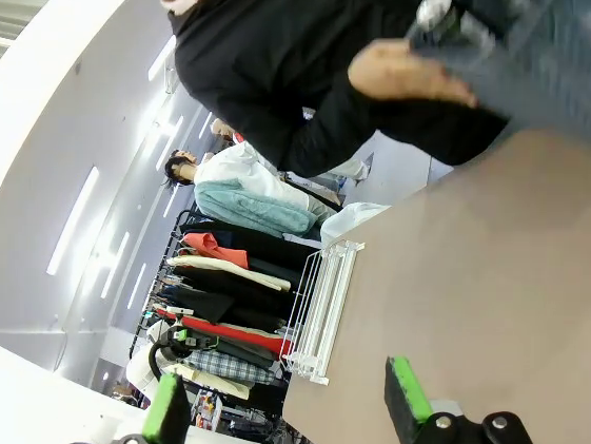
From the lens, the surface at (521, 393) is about 36 cm away.
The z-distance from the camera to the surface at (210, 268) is 191 cm.
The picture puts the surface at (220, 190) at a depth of 228 cm.
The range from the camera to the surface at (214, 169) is 230 cm.
